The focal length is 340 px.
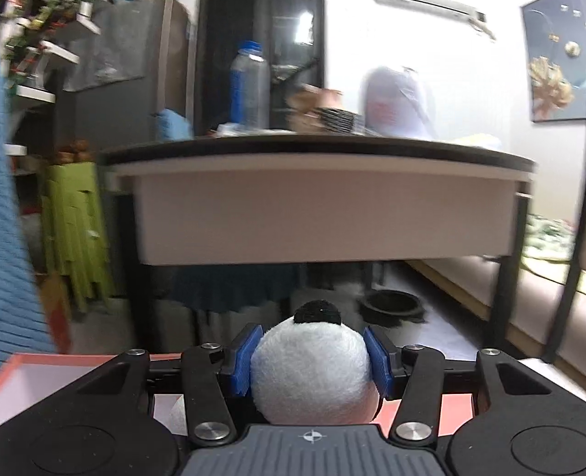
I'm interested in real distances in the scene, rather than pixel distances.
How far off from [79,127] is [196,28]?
1.10 meters

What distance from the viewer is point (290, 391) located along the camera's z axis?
10.3 cm

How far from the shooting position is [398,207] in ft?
1.72

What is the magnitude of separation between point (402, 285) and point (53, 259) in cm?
188.1

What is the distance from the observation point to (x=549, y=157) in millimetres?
1859

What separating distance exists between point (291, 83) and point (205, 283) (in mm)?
1745

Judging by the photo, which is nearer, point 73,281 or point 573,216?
point 73,281

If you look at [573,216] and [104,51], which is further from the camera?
[573,216]

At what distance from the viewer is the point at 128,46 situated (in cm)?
148.9

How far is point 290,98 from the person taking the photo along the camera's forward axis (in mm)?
553

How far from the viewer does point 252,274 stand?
115.1 centimetres

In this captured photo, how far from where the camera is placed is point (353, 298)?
179.1 cm

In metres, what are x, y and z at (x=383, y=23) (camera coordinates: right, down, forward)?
(0.638, -1.581, 2.099)

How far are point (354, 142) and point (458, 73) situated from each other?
8.006 ft

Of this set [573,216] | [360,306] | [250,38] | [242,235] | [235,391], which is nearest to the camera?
[235,391]

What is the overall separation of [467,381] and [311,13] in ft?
8.80

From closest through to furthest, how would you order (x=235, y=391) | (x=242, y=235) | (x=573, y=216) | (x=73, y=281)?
1. (x=235, y=391)
2. (x=242, y=235)
3. (x=73, y=281)
4. (x=573, y=216)

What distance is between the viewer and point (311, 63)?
223.9 centimetres

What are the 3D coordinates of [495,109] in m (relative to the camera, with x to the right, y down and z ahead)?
(1.600, -1.052, 2.263)

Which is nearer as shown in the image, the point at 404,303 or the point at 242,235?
the point at 242,235

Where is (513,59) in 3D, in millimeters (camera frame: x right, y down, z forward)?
(1735, -1457, 2053)

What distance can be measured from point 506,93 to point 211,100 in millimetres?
2317

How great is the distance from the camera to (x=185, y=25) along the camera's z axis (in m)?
1.81
